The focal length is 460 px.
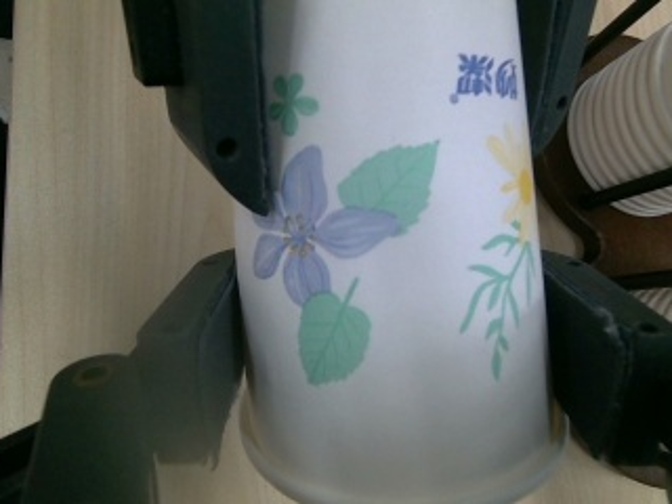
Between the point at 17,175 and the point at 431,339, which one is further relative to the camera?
the point at 17,175

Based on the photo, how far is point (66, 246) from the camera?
16.6 cm

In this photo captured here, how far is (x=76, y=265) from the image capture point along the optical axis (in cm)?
16.6

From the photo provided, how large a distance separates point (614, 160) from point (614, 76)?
0.035 m

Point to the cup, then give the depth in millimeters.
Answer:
[395,261], 61 millimeters

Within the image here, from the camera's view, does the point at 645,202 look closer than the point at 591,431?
No

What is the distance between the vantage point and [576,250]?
206 mm

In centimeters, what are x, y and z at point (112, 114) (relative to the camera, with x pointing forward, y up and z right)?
(17.7, 5.3, -8.6)

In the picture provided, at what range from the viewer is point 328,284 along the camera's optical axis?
0.063 m

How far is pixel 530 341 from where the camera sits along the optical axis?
0.067 meters

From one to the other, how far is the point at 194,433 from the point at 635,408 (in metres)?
0.062

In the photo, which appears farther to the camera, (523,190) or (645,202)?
(645,202)

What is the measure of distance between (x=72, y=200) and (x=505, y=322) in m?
0.163

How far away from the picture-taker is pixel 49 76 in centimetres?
17.4

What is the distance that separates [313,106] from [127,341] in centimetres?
13.7

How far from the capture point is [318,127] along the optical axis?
6.0 centimetres

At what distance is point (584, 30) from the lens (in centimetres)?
8.3

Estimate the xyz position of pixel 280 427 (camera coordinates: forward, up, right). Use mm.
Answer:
(73, -28, -9)
